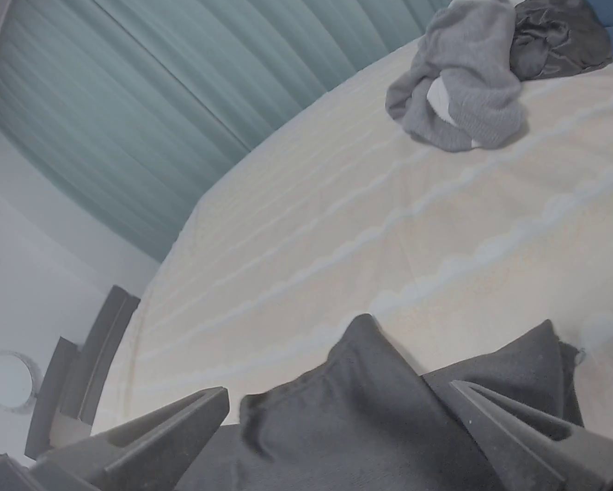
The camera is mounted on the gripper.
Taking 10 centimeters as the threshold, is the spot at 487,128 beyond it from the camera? yes
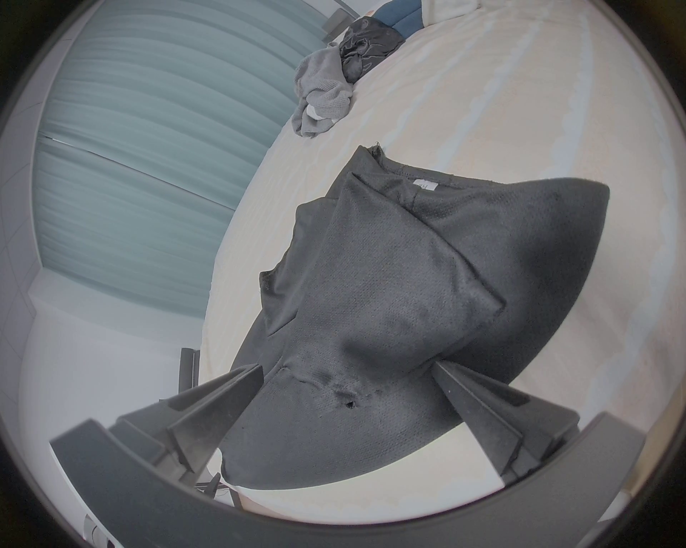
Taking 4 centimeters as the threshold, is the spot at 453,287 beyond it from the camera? yes
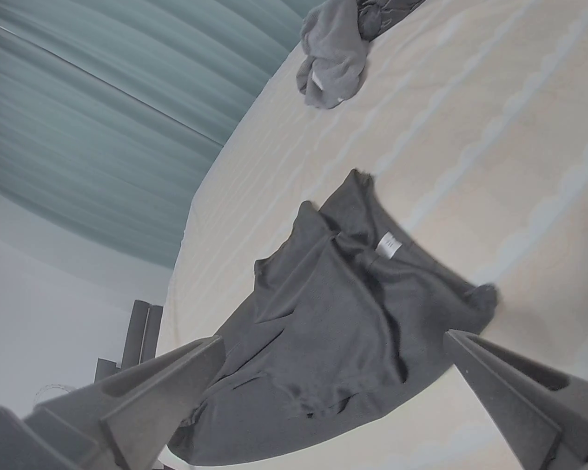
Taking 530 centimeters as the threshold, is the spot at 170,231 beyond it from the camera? no
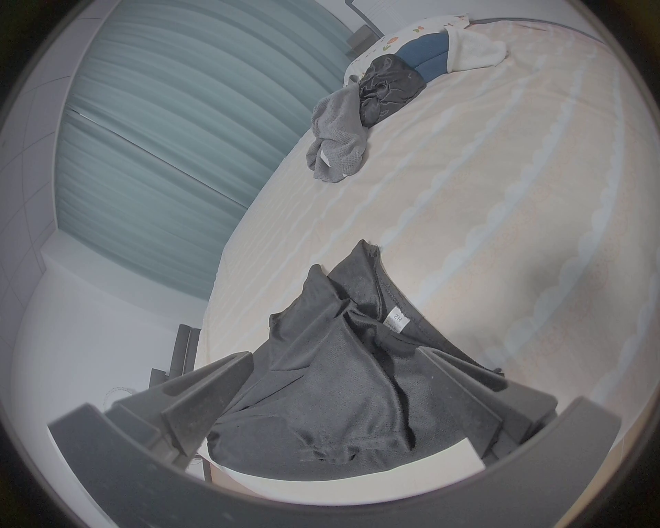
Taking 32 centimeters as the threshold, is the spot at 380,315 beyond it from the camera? no
